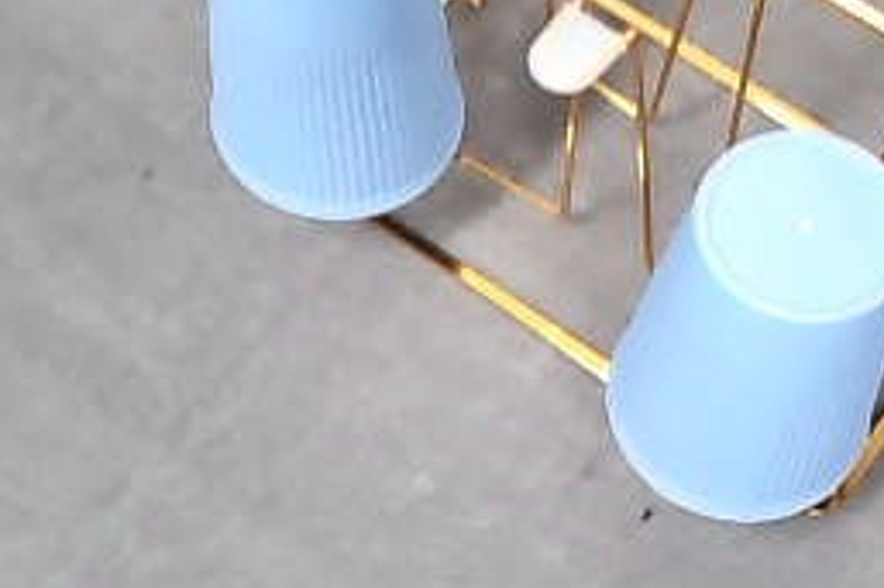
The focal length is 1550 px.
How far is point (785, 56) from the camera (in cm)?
58.0
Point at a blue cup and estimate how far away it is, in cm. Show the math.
Location: (342, 111)
Endpoints: (213, 15), (443, 11)
Span in the image = √((443 - 213)² + (15 - 11)²) = 230 px
True span ≈ 6.4 cm
Distance from the camera = focal length × true span / span in the image = 1550 × 6.4 / 230 = 43.1 cm
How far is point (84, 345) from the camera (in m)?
0.52
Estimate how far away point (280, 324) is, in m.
0.53
